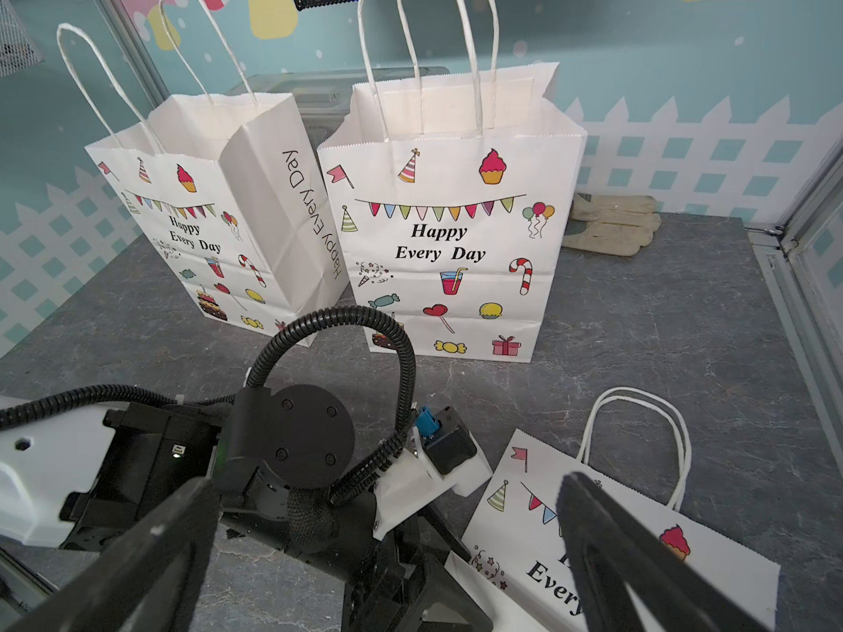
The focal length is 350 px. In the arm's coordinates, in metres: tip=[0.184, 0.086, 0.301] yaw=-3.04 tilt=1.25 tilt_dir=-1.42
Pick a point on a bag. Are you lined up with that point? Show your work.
Bag: at (450, 198)
Spot straight below the gripper: (430, 612)
Gap right in the picture ≈ 0.045 m
Gap up in the picture ≈ 0.248 m
Picture right, in the arm's axes = (cos(yaw), sin(yaw)) = (cos(-3.04), sin(-3.04)) = (-0.995, -0.101)
Picture up, in the arm's axes = (-sin(yaw), cos(yaw)) = (0.101, -0.995)
Move = gap right · picture right + gap up · picture up = 0.045 · (-0.995, -0.101) + 0.248 · (0.101, -0.995) = (-0.020, -0.251) m
Target = tip + move = (0.184, 0.086) + (-0.020, -0.251) = (0.164, -0.165) m
Length of the move = √((-0.020)² + (-0.251)²) = 0.252 m
Lined up (within 0.02 m)? 0.252 ≥ 0.02, so no
